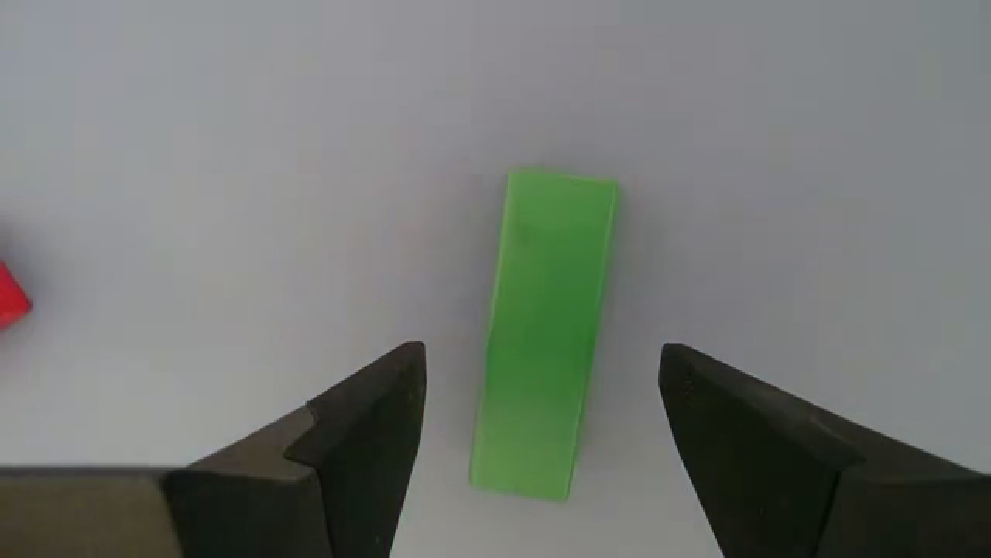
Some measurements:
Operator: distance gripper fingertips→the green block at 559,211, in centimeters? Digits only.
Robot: 3.5
